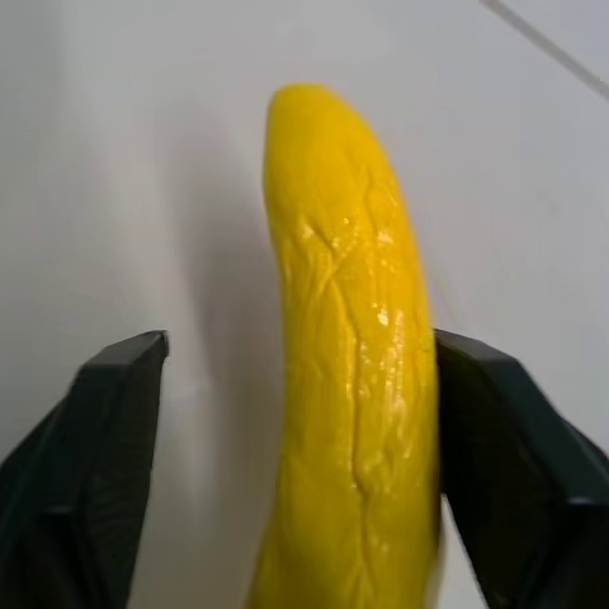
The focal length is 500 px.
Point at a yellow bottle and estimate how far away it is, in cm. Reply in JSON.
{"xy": [353, 532], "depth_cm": 6.4}
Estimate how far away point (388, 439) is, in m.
0.067
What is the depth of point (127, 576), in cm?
6.9
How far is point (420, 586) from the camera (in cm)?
6.6
